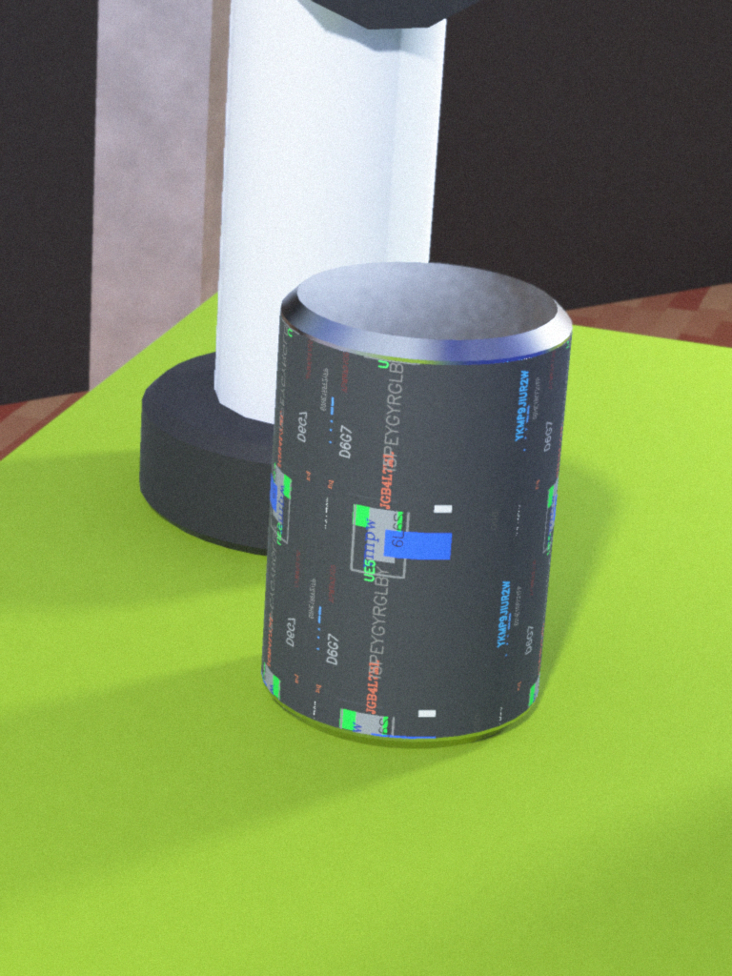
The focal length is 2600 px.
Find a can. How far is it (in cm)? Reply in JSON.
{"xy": [413, 500], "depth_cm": 63.7}
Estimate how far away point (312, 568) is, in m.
0.654
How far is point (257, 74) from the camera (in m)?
0.752
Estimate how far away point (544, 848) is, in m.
0.621
